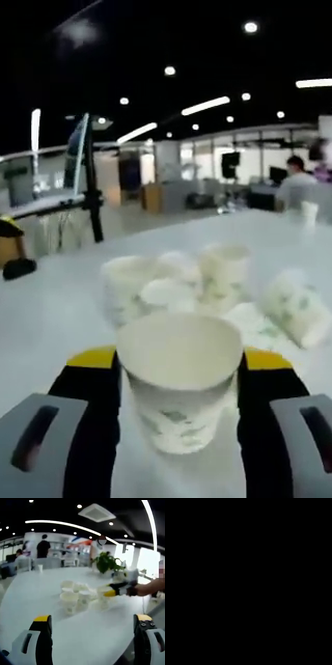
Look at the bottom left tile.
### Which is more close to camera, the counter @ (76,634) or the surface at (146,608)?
the counter @ (76,634)

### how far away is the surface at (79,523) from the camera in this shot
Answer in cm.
318.4cm

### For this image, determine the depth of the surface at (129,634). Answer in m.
0.184m

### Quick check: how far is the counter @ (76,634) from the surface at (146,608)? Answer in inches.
18.0in

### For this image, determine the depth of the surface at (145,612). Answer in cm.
28.9cm

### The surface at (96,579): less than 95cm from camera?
yep

